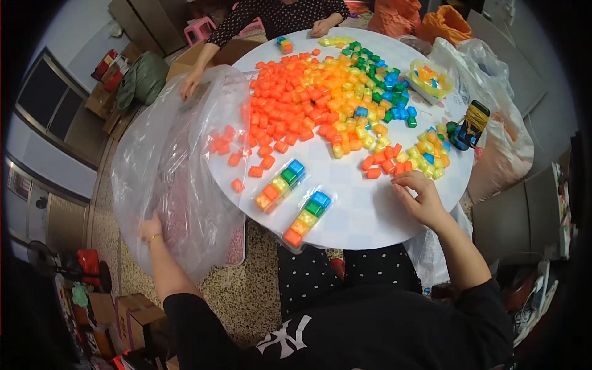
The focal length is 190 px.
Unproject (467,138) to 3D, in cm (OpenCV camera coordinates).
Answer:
(42.8, -10.5, 31.4)

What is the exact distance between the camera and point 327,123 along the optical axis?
1.366 ft

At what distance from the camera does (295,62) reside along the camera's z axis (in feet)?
1.620

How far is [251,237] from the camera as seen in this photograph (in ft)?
3.171

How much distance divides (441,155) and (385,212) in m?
0.213

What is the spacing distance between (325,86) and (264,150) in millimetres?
214

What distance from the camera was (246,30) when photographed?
179.9 centimetres

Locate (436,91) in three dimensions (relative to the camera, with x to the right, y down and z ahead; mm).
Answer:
(402, -252, 379)

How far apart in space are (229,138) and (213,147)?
4.7cm

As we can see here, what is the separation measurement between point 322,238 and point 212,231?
0.871 feet

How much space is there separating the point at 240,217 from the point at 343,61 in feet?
1.723

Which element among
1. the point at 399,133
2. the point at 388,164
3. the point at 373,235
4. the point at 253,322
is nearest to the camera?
the point at 373,235

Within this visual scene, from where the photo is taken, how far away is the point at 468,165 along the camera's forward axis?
1.124 feet

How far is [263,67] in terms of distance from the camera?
0.532m

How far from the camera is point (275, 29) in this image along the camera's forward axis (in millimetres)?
651

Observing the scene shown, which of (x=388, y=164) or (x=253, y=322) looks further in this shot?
(x=253, y=322)

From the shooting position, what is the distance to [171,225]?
1.651 ft

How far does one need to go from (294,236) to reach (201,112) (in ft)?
1.496

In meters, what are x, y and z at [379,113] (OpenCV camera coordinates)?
(0.200, -0.160, 0.398)

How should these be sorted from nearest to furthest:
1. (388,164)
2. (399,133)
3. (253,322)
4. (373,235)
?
(373,235) < (388,164) < (399,133) < (253,322)

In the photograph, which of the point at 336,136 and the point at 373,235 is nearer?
the point at 373,235

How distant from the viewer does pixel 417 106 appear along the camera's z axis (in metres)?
0.419

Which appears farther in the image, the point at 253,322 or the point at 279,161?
the point at 253,322
